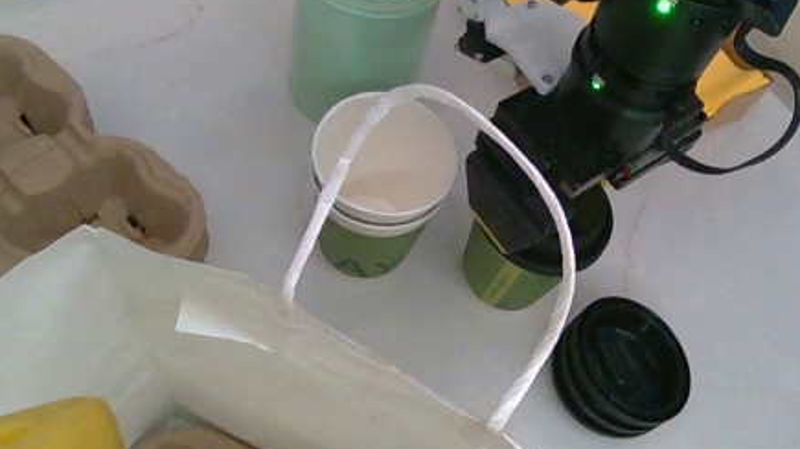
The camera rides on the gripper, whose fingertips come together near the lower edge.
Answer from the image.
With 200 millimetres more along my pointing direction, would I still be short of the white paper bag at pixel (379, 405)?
no

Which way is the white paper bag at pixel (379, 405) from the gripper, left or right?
Confirmed: left.

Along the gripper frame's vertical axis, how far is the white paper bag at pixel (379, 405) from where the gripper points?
You'd move 130 millimetres down.

